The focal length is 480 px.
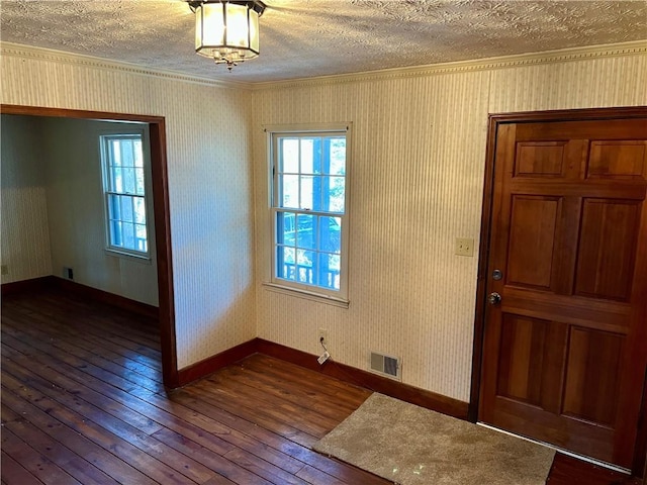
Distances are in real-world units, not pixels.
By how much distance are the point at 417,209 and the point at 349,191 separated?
55cm

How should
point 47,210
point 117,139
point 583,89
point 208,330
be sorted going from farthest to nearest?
1. point 47,210
2. point 117,139
3. point 208,330
4. point 583,89

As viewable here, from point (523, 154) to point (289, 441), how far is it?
88.5 inches

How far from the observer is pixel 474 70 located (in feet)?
9.49

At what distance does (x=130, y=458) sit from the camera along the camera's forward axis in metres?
2.77

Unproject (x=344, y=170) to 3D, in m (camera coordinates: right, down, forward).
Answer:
(0.15, -0.54, 3.56)

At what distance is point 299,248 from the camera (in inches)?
155

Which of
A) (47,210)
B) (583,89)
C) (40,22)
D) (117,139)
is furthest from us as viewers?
(47,210)

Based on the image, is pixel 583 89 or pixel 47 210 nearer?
pixel 583 89

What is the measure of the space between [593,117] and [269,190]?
238cm

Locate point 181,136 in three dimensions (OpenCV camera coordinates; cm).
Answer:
(-103, -77, 347)

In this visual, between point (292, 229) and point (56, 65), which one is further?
point (292, 229)

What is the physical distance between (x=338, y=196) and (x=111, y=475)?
2.30m

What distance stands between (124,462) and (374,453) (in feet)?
4.75

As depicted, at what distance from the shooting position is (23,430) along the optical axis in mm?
3039

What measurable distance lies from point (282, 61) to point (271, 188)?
1.28 m

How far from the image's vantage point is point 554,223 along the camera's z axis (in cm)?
277

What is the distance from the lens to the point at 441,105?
3045 millimetres

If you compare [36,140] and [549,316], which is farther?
[36,140]

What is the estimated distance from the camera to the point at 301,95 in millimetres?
3652

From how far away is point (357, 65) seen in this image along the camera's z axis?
3.04 meters

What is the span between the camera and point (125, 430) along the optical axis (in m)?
3.05

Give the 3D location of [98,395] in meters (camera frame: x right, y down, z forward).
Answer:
(-1.65, 1.13, 3.51)
